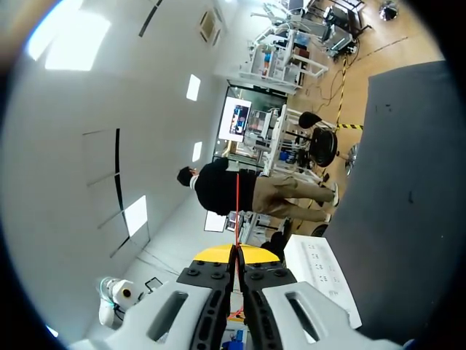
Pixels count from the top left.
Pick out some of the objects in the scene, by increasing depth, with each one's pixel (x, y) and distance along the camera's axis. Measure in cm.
white box: [311, 259]; 27.2 cm
black office chair: [323, 147]; 113.3 cm
black office chair: [277, 244]; 177.0 cm
white workbench: [271, 163]; 178.5 cm
wall-mounted display screen: [236, 113]; 198.3 cm
white workbench: [246, 230]; 222.7 cm
white monitor: [214, 222]; 262.2 cm

